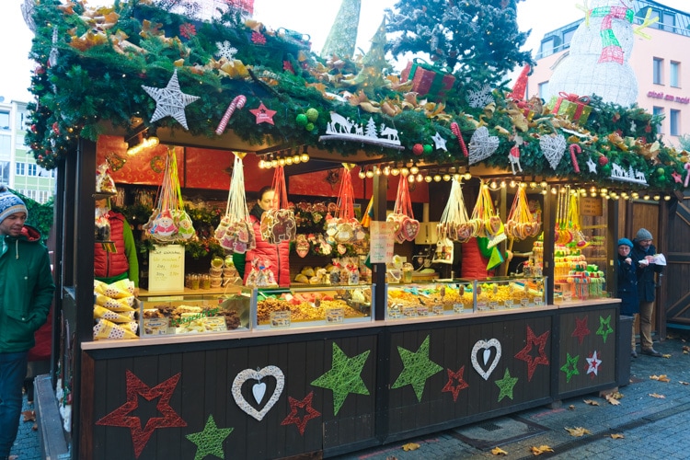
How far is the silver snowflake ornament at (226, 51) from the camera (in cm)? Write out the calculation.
Endpoints: (217, 50), (237, 50)
True span ≈ 18.2 cm
Span in the image = 237 - 217 = 20 px
Focal length ≈ 520 px
Distance = focal length * true span / span in the image = 520 * 18.2 / 20 = 473.2 cm
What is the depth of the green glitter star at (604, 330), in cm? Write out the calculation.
Endpoints: (610, 315), (604, 342)
True span ≈ 38.1 cm
Span in the image = sqrt((610 - 604)^2 + (342 - 315)^2) = 28 px
Distance = focal length * true span / span in the image = 520 * 38.1 / 28 = 707.6 cm
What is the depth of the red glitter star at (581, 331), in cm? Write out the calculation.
Endpoints: (586, 316), (580, 343)
True span ≈ 36.3 cm
Span in the image = sqrt((586 - 580)^2 + (343 - 316)^2) = 28 px
Distance = focal length * true span / span in the image = 520 * 36.3 / 28 = 674.1 cm
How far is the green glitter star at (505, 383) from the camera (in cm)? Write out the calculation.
Endpoints: (506, 368), (506, 398)
True span ≈ 34.4 cm
Span in the image = 398 - 368 = 30 px
Distance = focal length * true span / span in the image = 520 * 34.4 / 30 = 596.3 cm
